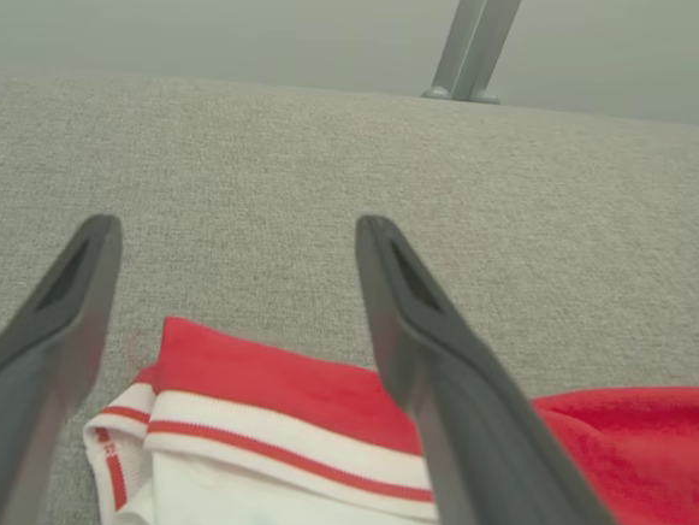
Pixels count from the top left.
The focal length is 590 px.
- the spot at pixel 137,220 distance from viewpoint: 25 centimetres
- depth at the spot at pixel 467,476: 7 centimetres
- point-to-point distance the spot at pixel 47,440–the spot at pixel 240,512: 10 centimetres
